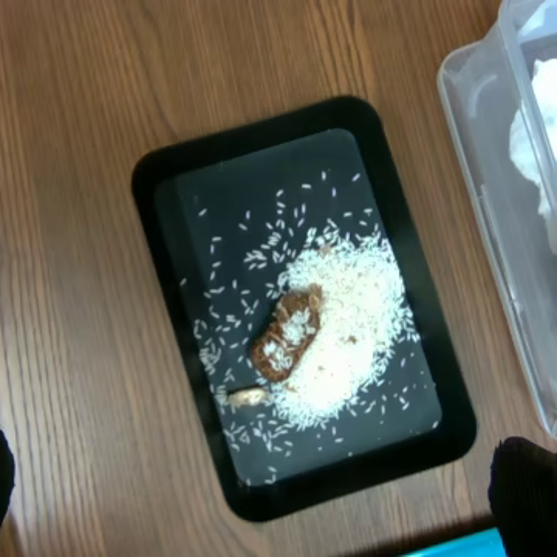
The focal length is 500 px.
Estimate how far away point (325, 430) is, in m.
0.388
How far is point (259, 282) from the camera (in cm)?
39.1
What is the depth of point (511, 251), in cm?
39.5
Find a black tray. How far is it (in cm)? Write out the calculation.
Position in the image: (209, 178)
Edges: (247, 126), (359, 490)
Size in the image = sqrt((359 - 247)^2 + (490 - 126)^2) = 381 px
Real size ≈ 28.8 cm
Depth = focal length * real size / size in the image = 500 * 28.8 / 381 = 37.8 cm
